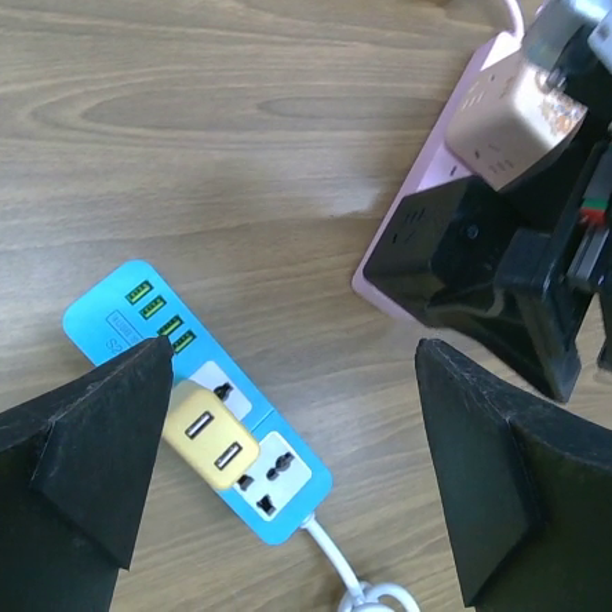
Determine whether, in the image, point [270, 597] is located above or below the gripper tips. below
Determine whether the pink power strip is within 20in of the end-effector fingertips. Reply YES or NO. YES
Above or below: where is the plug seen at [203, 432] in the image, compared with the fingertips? below
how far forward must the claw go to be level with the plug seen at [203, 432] 0.4in
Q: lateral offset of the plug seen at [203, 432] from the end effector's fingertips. 1.5in to the left
